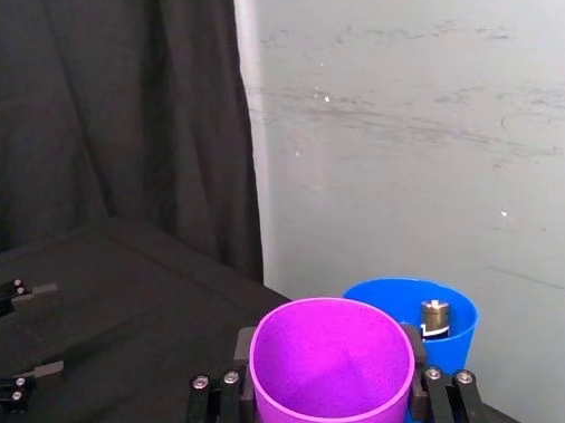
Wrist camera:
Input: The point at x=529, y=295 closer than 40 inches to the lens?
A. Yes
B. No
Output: A. Yes
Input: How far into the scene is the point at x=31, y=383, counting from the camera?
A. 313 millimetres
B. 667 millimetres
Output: A. 313 millimetres
